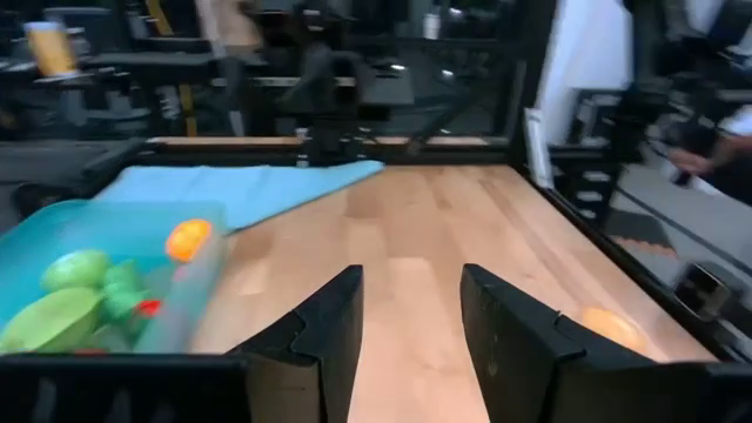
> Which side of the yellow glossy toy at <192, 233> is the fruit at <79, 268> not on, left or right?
Right.
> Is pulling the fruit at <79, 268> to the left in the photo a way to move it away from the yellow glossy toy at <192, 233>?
Yes.
